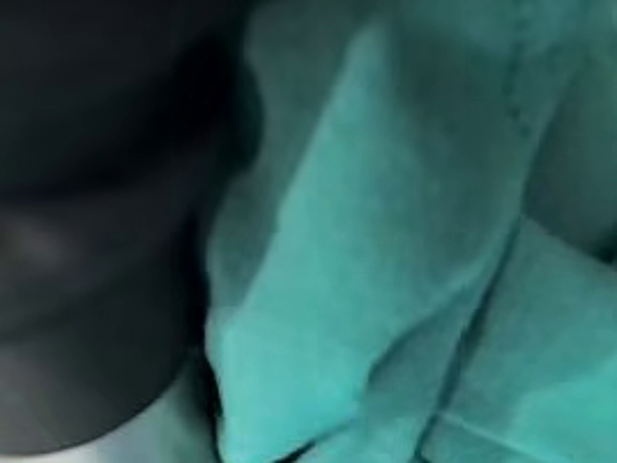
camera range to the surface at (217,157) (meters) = 0.074
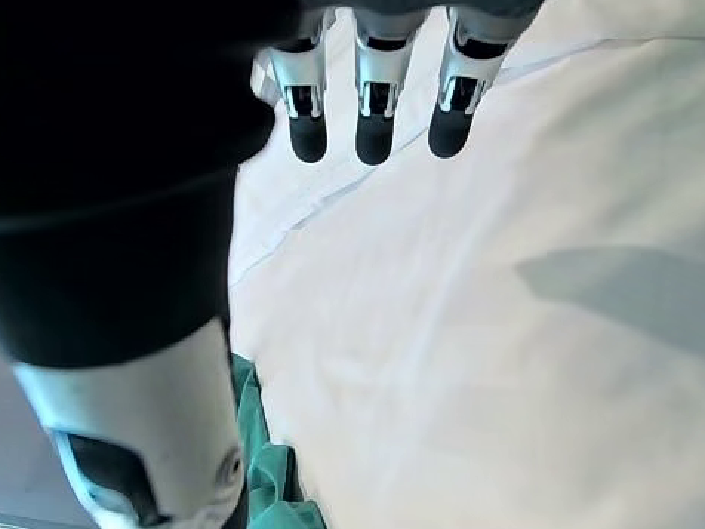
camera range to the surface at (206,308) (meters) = 0.063
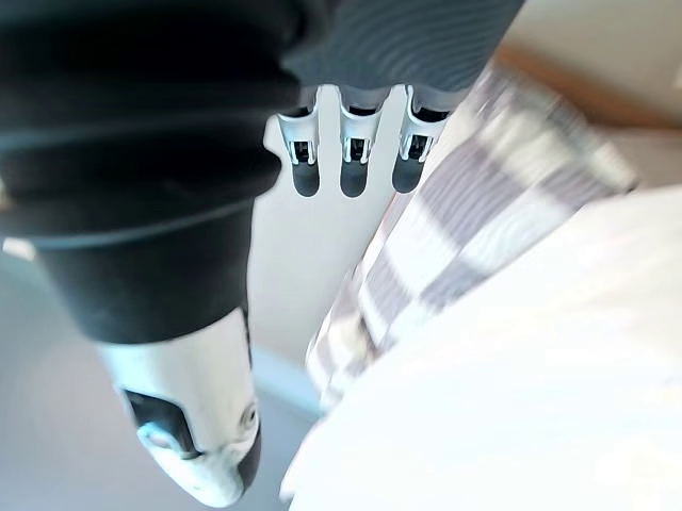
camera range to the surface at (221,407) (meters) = 0.073
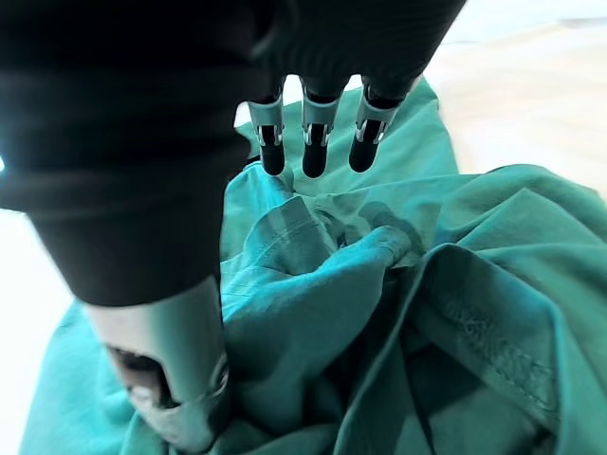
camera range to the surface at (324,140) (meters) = 0.162
